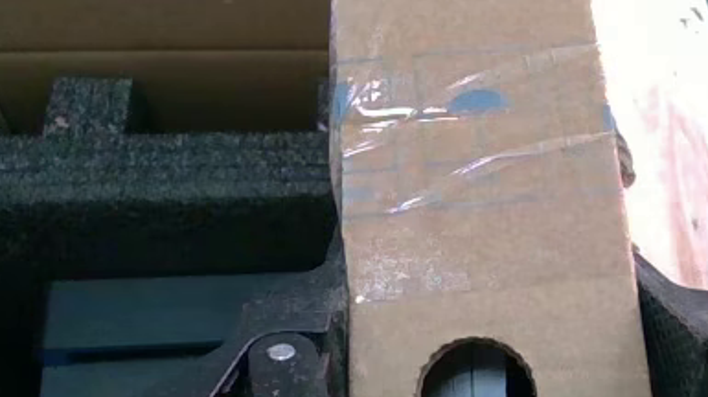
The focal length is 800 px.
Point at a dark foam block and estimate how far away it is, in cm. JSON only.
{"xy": [83, 203], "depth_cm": 38.1}
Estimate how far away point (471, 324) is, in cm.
13.3
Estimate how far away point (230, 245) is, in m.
0.43
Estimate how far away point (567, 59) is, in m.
0.15
